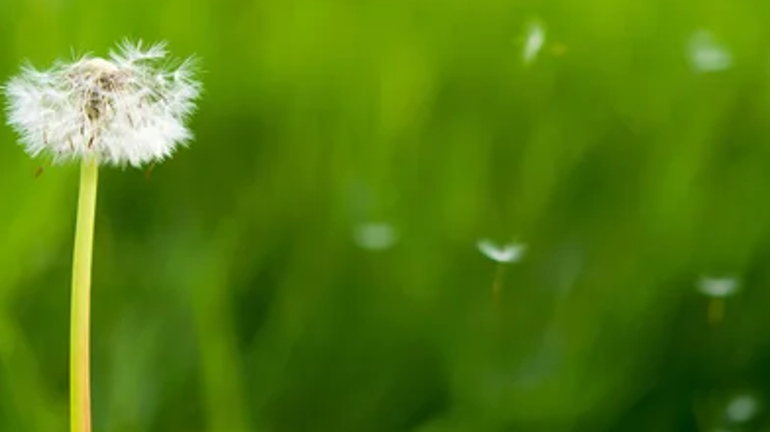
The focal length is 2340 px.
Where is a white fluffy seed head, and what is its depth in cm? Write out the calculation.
Position in the image: (105, 107)
Endpoints: (6, 114), (197, 99)
Apparent span = sqrt((197 - 6)^2 + (114 - 99)^2) = 192 px
Real span ≈ 4.0 cm
Distance = focal length * real span / apparent span = 2340 * 4.0 / 192 = 48.8 cm
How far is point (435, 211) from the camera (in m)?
0.642
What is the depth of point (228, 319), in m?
0.627
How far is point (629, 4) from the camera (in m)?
0.680
